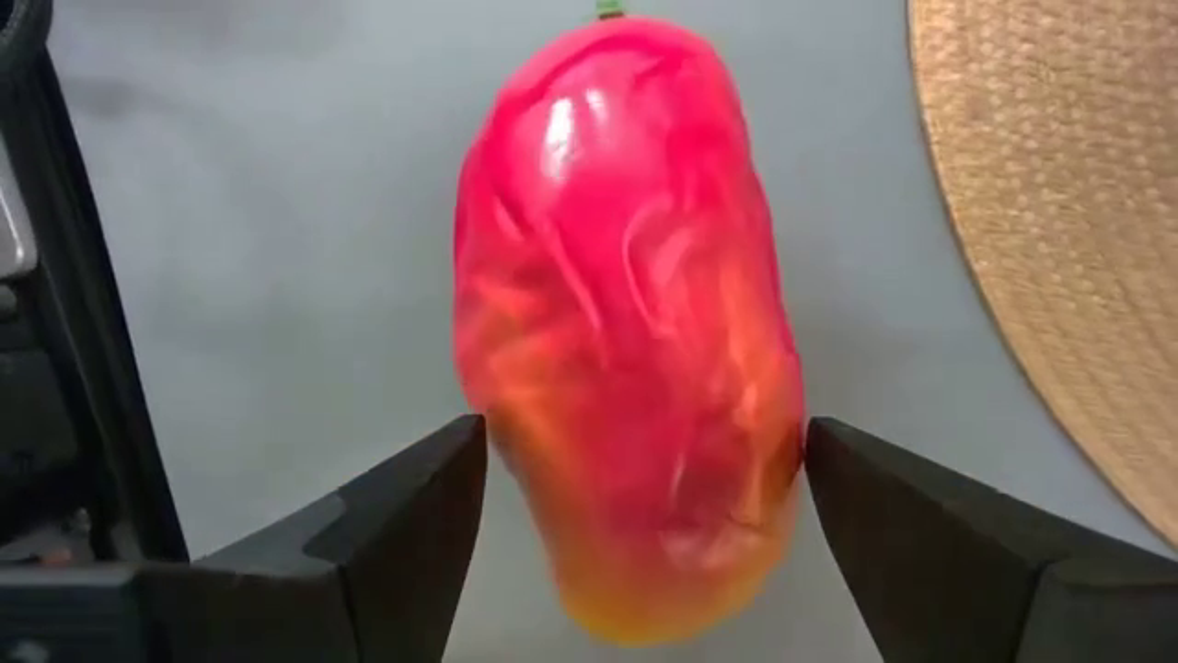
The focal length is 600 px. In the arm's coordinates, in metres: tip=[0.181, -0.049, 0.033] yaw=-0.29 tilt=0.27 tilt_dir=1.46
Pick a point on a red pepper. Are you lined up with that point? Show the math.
Red pepper: at (630, 332)
Where the gripper would land: (649, 441)
Offset right in the picture ≈ -0.004 m
Offset up in the picture ≈ 0.021 m
Picture right, in the arm's axes = (cos(yaw), sin(yaw)) = (cos(-0.29), sin(-0.29)) = (0.958, -0.286)
Picture up, in the arm's axes = (-sin(yaw), cos(yaw)) = (0.286, 0.958)
Move = offset right × picture right + offset up × picture up = -0.004 × (0.958, -0.286) + 0.021 × (0.286, 0.958) = (0.002, 0.021) m
New position = tip + move = (0.181, -0.049) + (0.002, 0.021) = (0.183, -0.028) m
Length of the move = √(0.002² + 0.021²) = 0.021 m
Lined up (within 0.02 m)? 0.021 ≥ 0.02, so no
